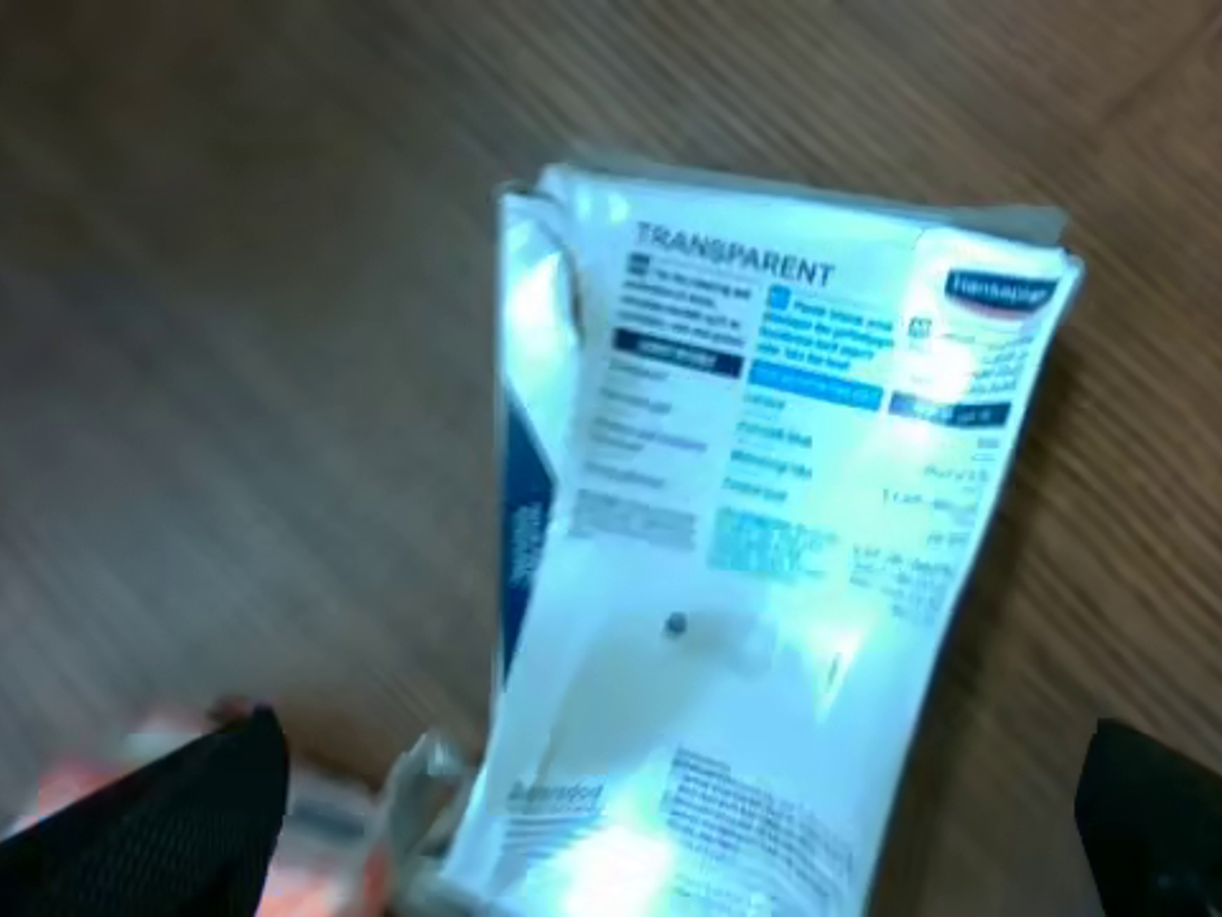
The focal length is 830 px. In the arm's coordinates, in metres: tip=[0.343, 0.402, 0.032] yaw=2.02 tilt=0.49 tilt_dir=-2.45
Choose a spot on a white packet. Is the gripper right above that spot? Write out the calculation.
White packet: pixel (754, 587)
Going straight down, the gripper lands at: (697, 717)
Gap right in the image ≈ 0.008 m
Gap up in the image ≈ 0.018 m
Image right, in the arm's axes = (cos(yaw), sin(yaw)) = (cos(2.02), sin(2.02)) = (-0.434, 0.901)
Image up, in the arm's axes = (-sin(yaw), cos(yaw)) = (-0.901, -0.434)
Move = gap right × image right + gap up × image up = 0.008 × (-0.434, 0.901) + 0.018 × (-0.901, -0.434) = (-0.020, -0.001) m
New position = tip + move = (0.343, 0.402) + (-0.020, -0.001) = (0.323, 0.401) m
Distance to move = √((-0.020)² + (-0.001)²) = 0.02002 m
Lined up (within 0.02 m)? 0.02002 ≥ 0.02, so no
